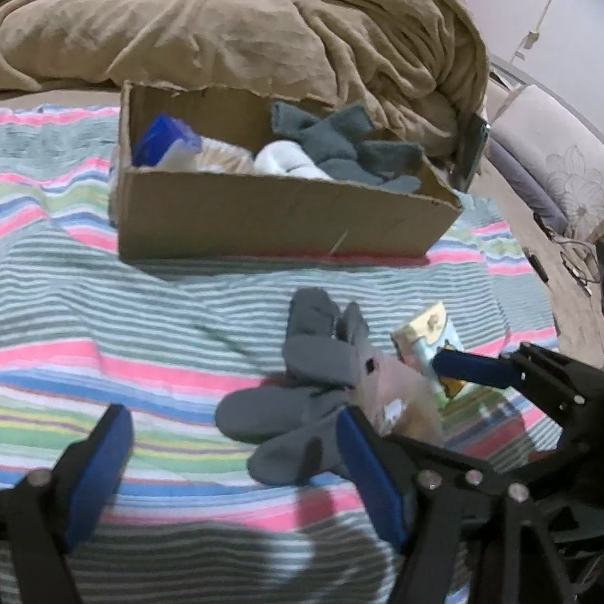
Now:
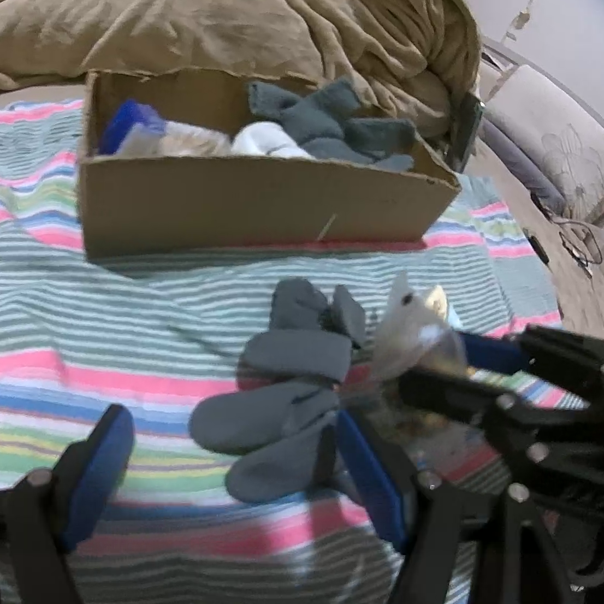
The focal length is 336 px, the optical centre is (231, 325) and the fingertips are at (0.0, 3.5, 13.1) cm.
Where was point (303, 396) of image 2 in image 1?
[320, 391]
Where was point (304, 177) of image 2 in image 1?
[322, 196]
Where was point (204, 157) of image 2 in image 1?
[236, 174]
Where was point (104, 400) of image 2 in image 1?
[138, 389]
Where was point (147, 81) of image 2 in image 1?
[177, 96]
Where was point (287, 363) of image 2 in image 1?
[305, 361]
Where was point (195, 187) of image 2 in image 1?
[227, 201]
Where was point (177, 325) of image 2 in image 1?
[205, 324]
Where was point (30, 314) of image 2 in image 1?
[69, 307]
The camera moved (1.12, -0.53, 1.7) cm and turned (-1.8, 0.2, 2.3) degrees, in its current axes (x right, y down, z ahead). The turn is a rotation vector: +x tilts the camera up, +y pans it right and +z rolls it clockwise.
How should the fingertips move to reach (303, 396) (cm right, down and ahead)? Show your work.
In image 1: (320, 391)
Lens distortion: small
With the camera's turn undone = (320, 391) rotated by (1.8, -0.2, -2.3) degrees = (321, 376)
Parallax in y = 376 − 396 = -20 px
Pixels from centre = 376 − 325 = 51 px
Depth = (focal length × move down − pixels from centre × move ahead) ÷ parallax = (336 × (-0.53) − 51 × 1.7) ÷ (-20) = (-178.08 − 86.7) ÷ (-20) = -264.78 ÷ (-20) = 13.2 cm
Right of the camera ≈ 3.0 cm
Down from the camera ≈ 2.9 cm
From the fingertips = (right, down, depth) − fingertips = (3.0, 2.9, 13.2) − (0.0, 3.5, 13.1) = (3.0, -0.6, 0.1) cm
Between the fingers? maybe
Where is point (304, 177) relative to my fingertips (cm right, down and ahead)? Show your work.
In image 1: (322, 196)
Lens distortion: too large to triangulate
Depth by eye ≈ 15.1 cm
Right of the camera ≈ 3.6 cm
Down from the camera ≈ -7.3 cm
From the fingertips = (right, down, depth) − fingertips = (3.6, -7.3, 15.1) − (0.0, 3.5, 13.1) = (3.6, -10.8, 2.0) cm
Between the fingers? no
